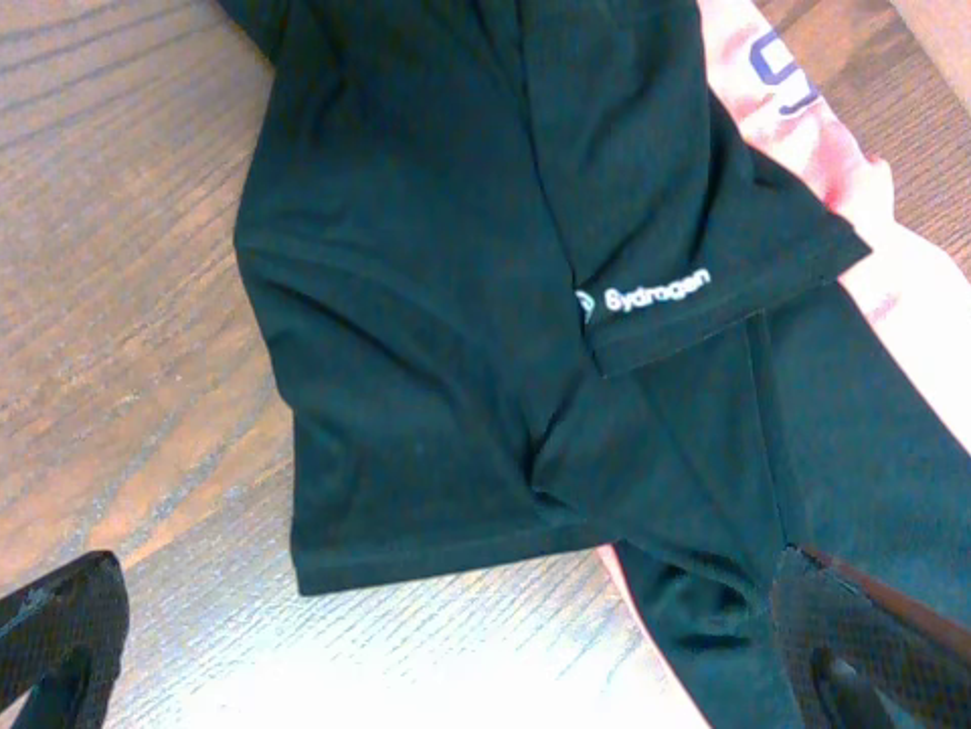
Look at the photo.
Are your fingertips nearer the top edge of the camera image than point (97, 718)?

Yes.

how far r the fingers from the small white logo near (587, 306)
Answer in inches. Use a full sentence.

The gap from the gripper tips to the small white logo near (587, 306) is around 8.9 in.

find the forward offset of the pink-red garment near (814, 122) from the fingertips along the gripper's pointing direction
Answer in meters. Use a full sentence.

The approach depth from the fingertips to the pink-red garment near (814, 122) is about 0.288 m.

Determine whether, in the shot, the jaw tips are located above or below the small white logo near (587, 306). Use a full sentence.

In the shot, the jaw tips are below the small white logo near (587, 306).

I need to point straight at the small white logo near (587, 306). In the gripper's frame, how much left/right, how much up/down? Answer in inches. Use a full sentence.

The in-plane displacement from the gripper axis to the small white logo near (587, 306) amounts to 2.6 in right and 1.2 in down.

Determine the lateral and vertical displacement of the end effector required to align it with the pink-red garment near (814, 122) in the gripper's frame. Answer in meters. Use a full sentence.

To center the pink-red garment near (814, 122) on the tool axis, the gripper moves 0.190 m right and 0.044 m up.

